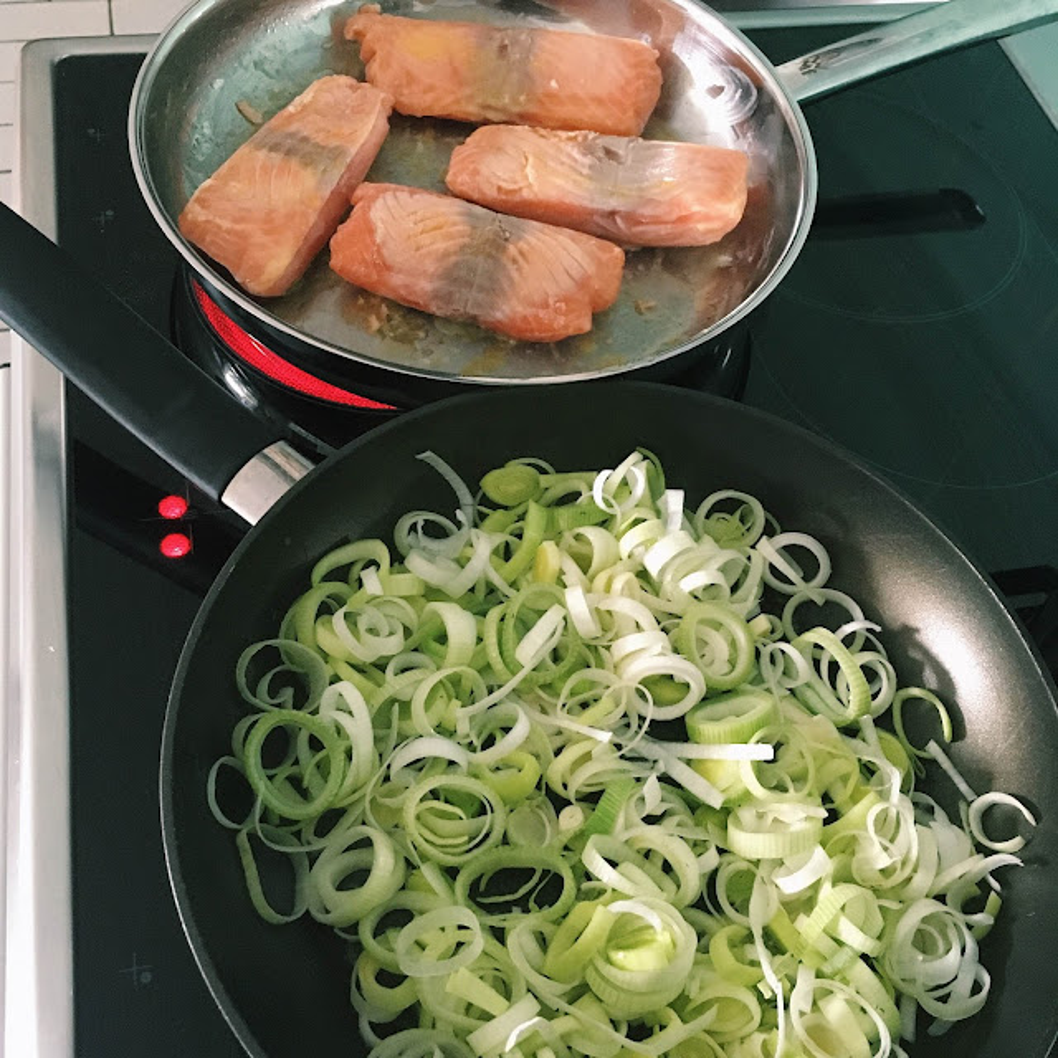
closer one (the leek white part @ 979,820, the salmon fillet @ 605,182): The leek white part
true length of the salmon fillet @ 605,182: 11 centimetres
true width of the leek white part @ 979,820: 2 centimetres
